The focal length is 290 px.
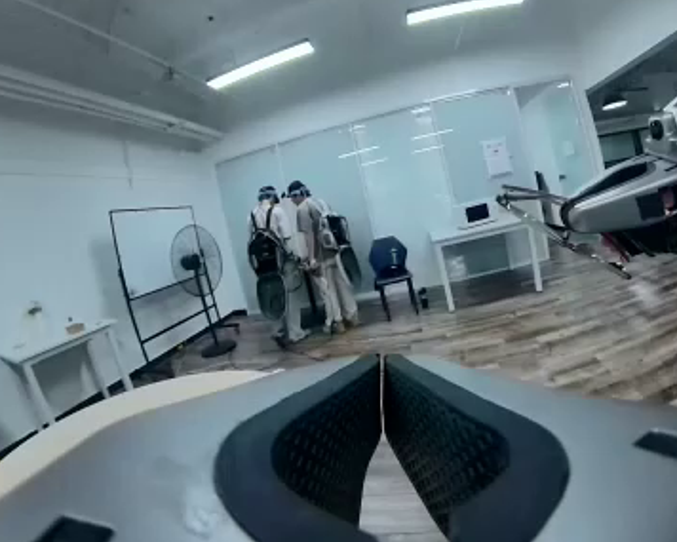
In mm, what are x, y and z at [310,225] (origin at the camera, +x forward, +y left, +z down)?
(2703, 265, -427)

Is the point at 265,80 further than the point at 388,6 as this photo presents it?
Yes

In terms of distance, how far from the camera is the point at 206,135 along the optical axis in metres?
3.61

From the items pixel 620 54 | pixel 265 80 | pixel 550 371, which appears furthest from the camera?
pixel 265 80

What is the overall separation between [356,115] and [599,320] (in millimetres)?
3404

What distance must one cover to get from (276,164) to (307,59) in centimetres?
153.4

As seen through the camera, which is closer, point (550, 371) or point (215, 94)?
point (550, 371)

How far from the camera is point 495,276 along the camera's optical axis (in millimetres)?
3174

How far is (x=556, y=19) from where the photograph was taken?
220.5 cm

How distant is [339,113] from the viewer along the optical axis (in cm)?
337.8

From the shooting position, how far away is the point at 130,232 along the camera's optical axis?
261.9 cm

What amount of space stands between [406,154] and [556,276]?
7.401 ft

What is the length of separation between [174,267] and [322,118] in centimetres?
254.8

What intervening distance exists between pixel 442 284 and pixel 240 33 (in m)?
3.98

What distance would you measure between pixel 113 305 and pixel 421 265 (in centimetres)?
348.3

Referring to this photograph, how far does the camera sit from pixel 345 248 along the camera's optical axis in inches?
112.06

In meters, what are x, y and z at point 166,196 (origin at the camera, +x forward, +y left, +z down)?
(3.364, 2.222, -0.871)

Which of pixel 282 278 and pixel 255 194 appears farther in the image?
pixel 255 194

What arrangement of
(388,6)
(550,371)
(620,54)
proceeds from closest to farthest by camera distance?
(550,371) → (620,54) → (388,6)

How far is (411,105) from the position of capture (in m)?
3.12

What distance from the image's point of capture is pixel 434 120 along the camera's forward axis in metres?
3.10

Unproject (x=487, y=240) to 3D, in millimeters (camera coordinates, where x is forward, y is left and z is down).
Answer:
(3183, -1801, -327)

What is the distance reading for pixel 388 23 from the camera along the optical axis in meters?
2.80
